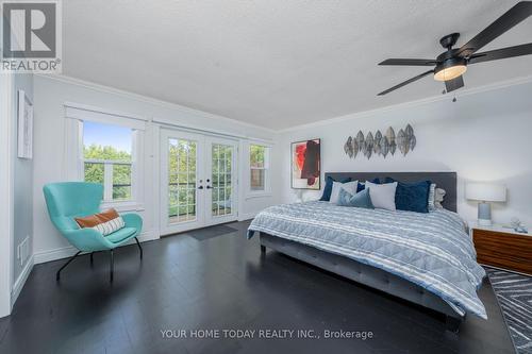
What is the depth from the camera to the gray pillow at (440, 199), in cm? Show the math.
Edges: (440, 188), (438, 208)
Real size parallel to the image plane ≈ 33.5 cm
Size in the image = √((440 - 438)² + (208 - 188)²) = 20 px
Focal length ≈ 210 px
Distance = focal length × real size / size in the image = 210 × 33.5 / 20 = 351.8 cm
